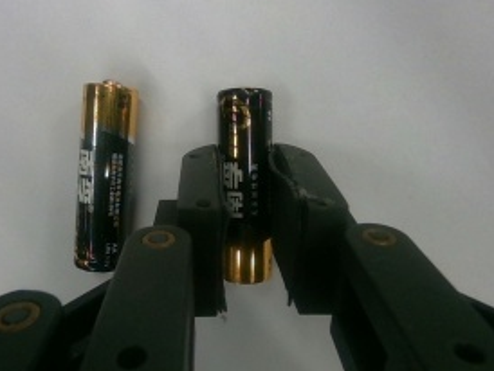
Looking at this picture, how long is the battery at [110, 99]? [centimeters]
Maybe 4.9 cm.
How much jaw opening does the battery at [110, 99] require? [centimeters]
My estimate is 1.3 cm.
